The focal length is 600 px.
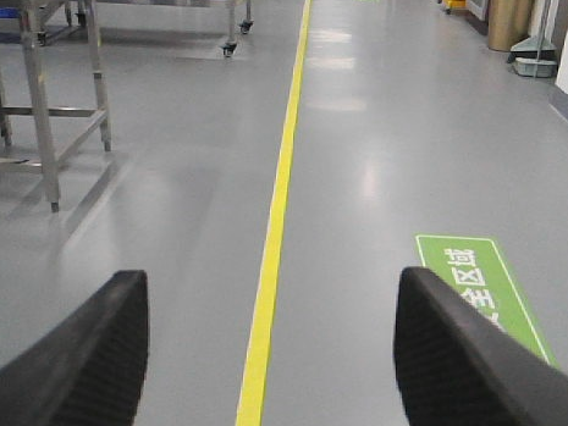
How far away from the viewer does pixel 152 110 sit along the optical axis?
319.6 cm

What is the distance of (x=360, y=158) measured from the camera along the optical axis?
271.2 centimetres

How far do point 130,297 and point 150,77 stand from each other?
3801 millimetres

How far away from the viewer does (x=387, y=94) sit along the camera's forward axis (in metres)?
3.52

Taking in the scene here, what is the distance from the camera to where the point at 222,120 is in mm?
3095

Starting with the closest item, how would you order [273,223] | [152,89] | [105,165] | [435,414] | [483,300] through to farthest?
[435,414] → [483,300] → [273,223] → [105,165] → [152,89]

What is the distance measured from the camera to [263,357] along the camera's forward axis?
5.240ft

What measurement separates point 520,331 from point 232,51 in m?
3.06

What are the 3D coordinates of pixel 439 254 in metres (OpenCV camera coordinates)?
(0.517, 0.137, 2.047)

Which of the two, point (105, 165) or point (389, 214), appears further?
point (105, 165)

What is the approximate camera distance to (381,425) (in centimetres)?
142.1

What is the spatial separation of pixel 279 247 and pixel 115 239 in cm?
55.7

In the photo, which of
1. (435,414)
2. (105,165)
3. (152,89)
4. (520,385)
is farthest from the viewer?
(152,89)

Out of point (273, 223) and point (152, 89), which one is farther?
point (152, 89)

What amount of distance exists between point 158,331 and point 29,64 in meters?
0.98

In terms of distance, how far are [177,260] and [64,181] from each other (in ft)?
2.53

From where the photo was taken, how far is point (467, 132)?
3.03 m

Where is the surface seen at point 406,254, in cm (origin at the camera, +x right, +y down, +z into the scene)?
(40.7, 13.7, 204.0)

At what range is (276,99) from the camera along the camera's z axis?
3.40 m

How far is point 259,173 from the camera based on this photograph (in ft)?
8.35

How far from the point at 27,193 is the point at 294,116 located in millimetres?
1398

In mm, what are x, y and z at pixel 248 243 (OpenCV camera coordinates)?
(-119, 103, 2062)

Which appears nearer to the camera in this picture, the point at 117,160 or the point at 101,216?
the point at 101,216
